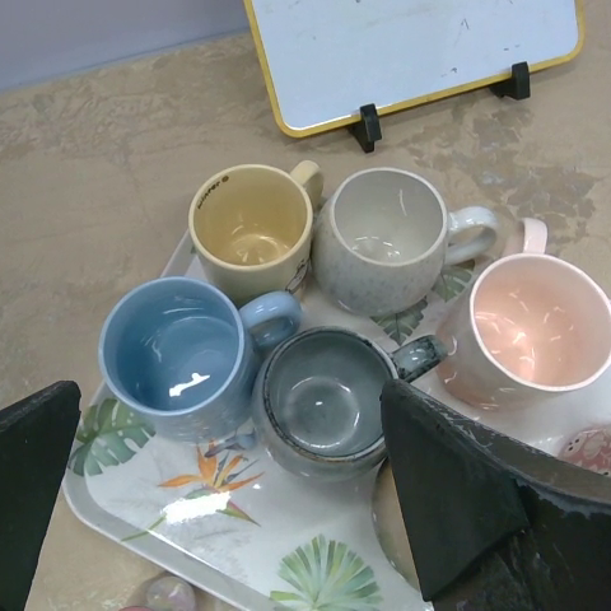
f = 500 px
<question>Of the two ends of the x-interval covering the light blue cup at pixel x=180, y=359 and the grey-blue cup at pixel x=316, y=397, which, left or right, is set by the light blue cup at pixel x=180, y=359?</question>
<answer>left</answer>
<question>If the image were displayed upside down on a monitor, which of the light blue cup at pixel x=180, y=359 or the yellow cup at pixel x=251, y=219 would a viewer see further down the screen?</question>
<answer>the yellow cup</answer>
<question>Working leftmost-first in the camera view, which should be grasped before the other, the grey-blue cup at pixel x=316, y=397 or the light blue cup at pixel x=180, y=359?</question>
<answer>the light blue cup</answer>
